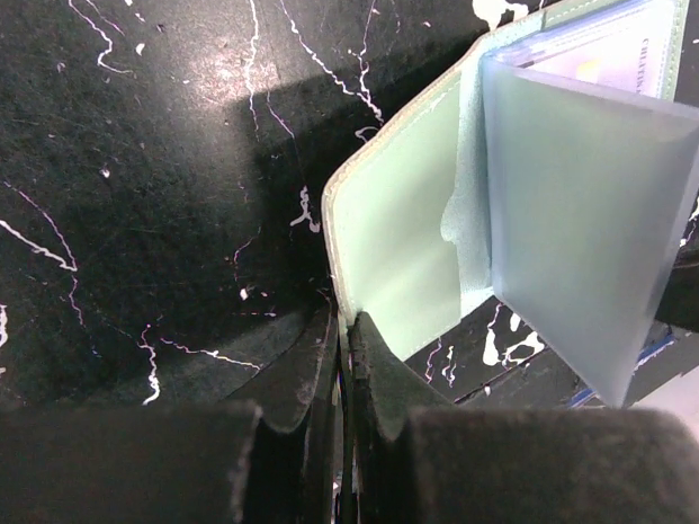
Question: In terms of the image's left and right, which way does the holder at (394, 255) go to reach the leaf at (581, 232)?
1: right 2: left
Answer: 1

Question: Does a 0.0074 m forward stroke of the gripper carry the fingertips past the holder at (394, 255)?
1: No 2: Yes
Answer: 1

